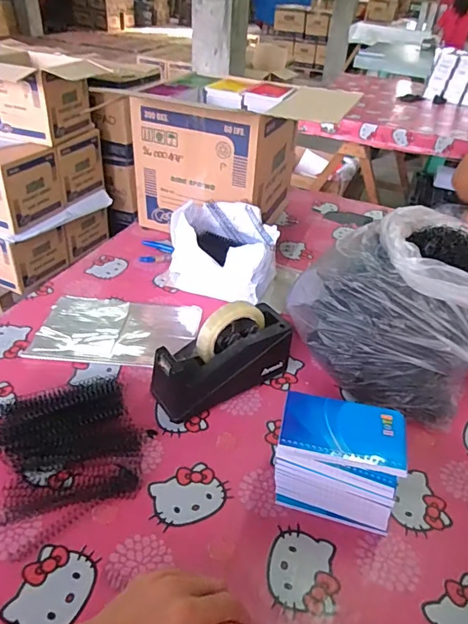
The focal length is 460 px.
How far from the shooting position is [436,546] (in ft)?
1.740

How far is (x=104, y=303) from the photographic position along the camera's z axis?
86.4cm

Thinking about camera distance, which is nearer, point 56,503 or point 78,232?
point 56,503

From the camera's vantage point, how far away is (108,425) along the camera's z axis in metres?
0.622

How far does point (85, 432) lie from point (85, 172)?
2092 mm

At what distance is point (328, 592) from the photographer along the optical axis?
0.487 m

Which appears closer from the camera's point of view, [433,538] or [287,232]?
[433,538]

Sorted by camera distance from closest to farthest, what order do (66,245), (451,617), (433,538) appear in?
(451,617)
(433,538)
(66,245)

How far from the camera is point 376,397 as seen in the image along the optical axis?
2.189 feet

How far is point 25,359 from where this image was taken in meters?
0.746

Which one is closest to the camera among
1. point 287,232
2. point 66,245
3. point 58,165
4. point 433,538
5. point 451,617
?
point 451,617

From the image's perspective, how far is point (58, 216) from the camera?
2305 millimetres

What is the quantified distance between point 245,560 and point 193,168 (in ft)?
2.482

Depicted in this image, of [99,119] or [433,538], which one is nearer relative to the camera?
[433,538]

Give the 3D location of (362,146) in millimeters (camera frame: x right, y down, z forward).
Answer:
(635, -817, 2240)

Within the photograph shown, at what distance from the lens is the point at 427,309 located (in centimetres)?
63.7

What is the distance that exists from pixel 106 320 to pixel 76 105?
1807 mm

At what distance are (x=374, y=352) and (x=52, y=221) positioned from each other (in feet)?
6.625

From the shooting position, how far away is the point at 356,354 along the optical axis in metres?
0.663

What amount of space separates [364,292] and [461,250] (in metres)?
0.147

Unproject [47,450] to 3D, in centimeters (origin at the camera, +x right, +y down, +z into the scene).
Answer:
(-23.3, 17.3, 59.1)

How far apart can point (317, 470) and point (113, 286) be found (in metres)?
0.571

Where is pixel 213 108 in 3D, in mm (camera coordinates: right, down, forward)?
(-40, -395, 890)
